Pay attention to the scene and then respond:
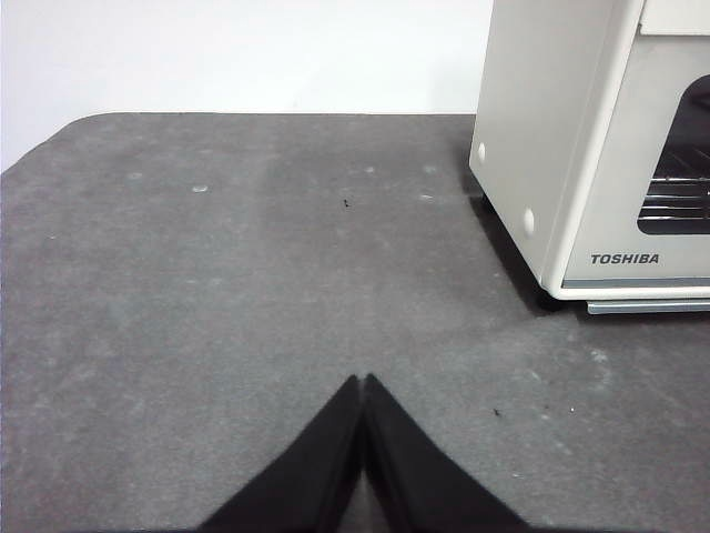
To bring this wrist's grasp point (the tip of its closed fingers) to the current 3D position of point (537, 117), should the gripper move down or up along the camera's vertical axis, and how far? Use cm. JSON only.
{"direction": "up", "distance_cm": 12.3}

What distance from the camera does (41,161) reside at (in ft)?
1.787

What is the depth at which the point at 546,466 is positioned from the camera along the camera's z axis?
0.242 meters

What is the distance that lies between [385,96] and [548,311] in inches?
18.06

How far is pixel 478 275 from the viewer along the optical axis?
0.377 metres

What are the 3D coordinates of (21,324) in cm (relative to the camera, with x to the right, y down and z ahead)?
(-21.6, 3.7, 32.0)

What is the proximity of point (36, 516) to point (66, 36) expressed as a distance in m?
0.613

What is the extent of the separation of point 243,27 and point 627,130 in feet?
1.751

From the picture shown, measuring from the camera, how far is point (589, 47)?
0.251 meters

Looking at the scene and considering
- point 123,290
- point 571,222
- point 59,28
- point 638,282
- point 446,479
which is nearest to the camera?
point 446,479

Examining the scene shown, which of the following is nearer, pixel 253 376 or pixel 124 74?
pixel 253 376

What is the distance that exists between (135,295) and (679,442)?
0.336m

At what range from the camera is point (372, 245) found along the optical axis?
41.1cm

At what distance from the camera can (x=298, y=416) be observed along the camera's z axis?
0.264 m

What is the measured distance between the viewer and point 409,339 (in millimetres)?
316

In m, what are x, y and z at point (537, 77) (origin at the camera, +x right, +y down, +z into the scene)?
(0.108, -0.118, 0.315)

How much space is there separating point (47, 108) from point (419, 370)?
2.128 ft

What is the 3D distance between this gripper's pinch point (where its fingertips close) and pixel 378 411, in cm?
2.5

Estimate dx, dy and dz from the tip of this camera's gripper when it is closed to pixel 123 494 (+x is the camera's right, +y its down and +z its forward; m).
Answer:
(-0.108, 0.072, 0.103)

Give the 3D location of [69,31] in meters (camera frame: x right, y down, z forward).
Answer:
(-0.363, -0.291, 0.624)

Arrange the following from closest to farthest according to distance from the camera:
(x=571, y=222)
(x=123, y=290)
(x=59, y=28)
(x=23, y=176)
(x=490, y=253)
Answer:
(x=571, y=222), (x=123, y=290), (x=490, y=253), (x=23, y=176), (x=59, y=28)

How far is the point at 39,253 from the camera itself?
39.1 centimetres

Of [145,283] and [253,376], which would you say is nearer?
[253,376]

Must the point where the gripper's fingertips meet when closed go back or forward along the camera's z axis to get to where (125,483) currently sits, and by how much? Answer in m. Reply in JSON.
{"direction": "forward", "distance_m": 0.108}

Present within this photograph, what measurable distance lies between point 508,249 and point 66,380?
0.320 m

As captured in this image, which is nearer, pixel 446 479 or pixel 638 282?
pixel 446 479

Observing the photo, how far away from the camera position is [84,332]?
1.035 feet
